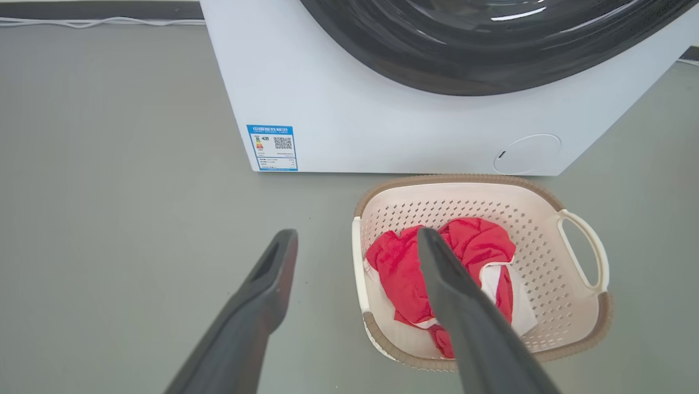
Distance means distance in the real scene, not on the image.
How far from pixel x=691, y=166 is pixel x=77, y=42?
~1.538m.

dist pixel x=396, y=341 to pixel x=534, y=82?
~0.387m.

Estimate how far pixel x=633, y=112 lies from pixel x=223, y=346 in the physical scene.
~1.037m.

